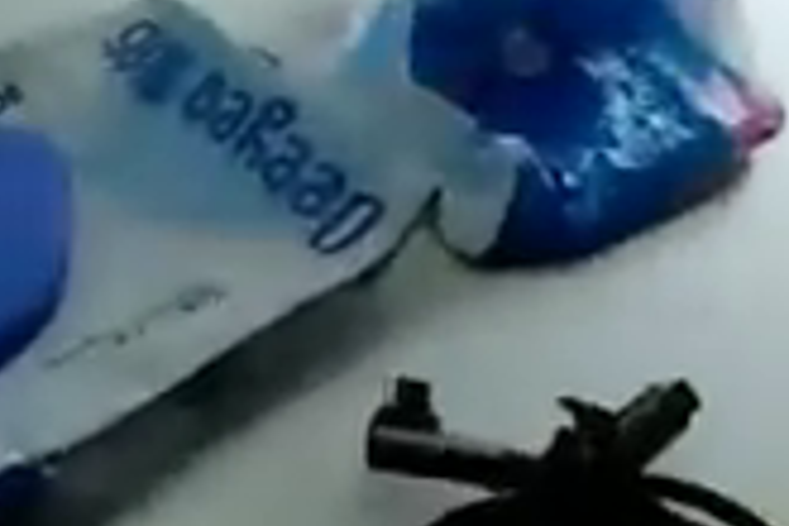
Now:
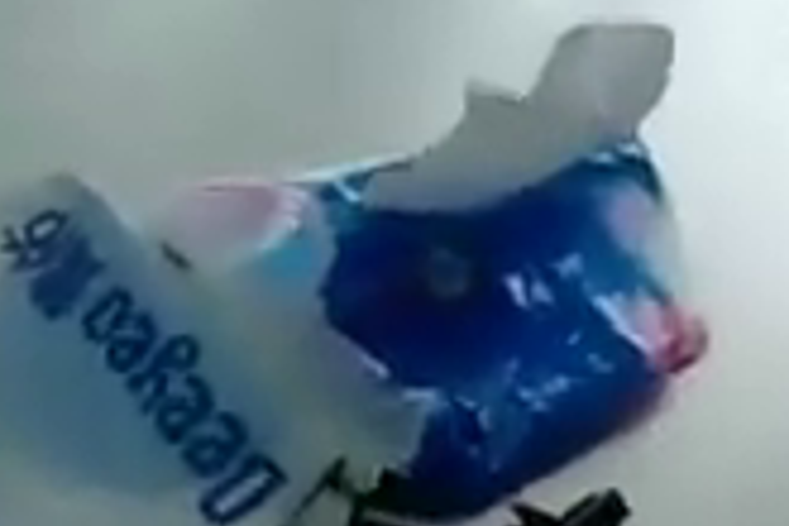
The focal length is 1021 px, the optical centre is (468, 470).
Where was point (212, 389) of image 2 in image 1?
[310, 143]
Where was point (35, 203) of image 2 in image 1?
[128, 17]
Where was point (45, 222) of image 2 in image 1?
[138, 31]
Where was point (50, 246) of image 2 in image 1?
[145, 49]
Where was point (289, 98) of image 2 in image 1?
out of view
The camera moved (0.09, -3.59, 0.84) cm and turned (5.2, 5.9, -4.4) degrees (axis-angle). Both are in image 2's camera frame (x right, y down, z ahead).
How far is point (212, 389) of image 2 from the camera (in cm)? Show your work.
In image 1: (310, 143)
Lens distortion: too large to triangulate
Estimated depth ~ 19.1 cm
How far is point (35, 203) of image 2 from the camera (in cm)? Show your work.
In image 1: (128, 17)
Lens distortion: too large to triangulate
Estimated depth ~ 21.1 cm
